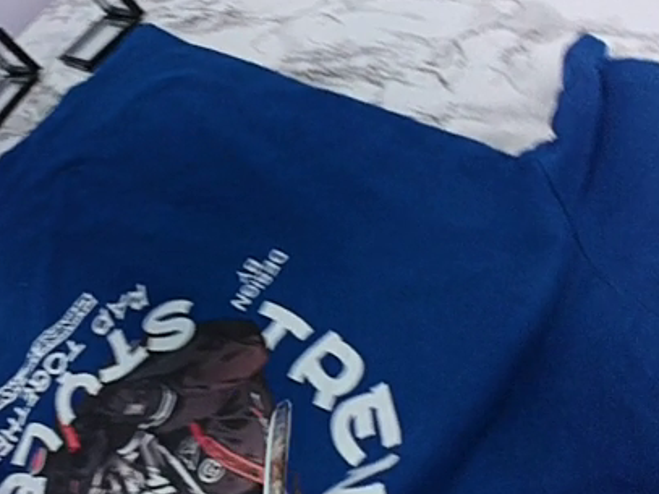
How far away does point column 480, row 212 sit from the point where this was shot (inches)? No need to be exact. 10 in
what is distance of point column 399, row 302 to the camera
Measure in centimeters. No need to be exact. 24 cm
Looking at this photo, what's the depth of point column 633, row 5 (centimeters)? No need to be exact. 30 cm
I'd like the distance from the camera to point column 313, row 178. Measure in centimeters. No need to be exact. 30 cm
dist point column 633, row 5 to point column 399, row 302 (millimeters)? 258 mm
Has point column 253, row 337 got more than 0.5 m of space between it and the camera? No
